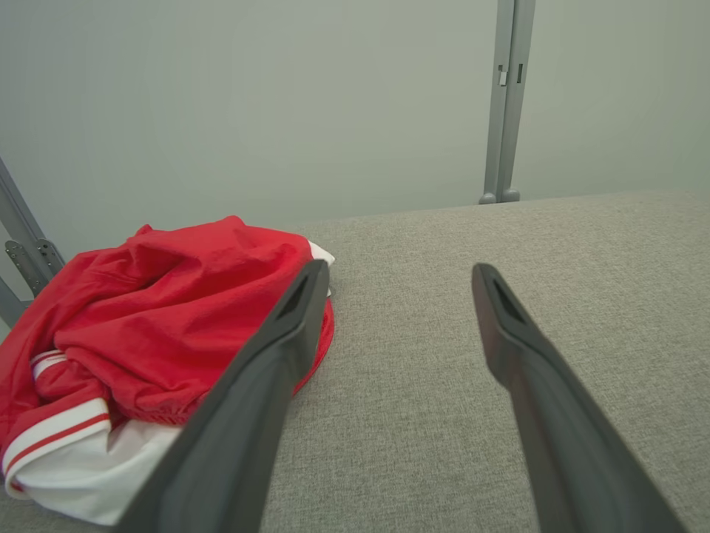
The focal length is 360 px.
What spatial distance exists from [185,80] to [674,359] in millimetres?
757

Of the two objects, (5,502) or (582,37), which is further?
(582,37)

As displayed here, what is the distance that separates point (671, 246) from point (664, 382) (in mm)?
179

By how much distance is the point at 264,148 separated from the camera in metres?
0.693

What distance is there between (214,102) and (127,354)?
1.908 feet

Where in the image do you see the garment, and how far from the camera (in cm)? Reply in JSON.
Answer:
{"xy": [160, 341], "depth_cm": 19.9}

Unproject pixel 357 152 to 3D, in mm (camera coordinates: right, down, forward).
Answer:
(6, -223, 699)

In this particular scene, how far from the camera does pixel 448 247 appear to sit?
1.158 feet

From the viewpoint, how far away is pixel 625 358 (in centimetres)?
22.1

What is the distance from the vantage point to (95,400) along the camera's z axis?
0.599 feet

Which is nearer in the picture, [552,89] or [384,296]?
[384,296]

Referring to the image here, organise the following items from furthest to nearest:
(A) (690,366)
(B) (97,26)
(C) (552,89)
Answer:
1. (C) (552,89)
2. (B) (97,26)
3. (A) (690,366)

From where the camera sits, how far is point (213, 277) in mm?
218

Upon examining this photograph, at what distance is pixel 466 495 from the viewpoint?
7.02 inches

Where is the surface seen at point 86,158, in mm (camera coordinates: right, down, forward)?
(-505, -203, 699)

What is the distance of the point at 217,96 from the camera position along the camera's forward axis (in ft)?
2.110

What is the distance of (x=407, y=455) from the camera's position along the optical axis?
198 mm

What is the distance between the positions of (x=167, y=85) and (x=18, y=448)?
0.633 metres
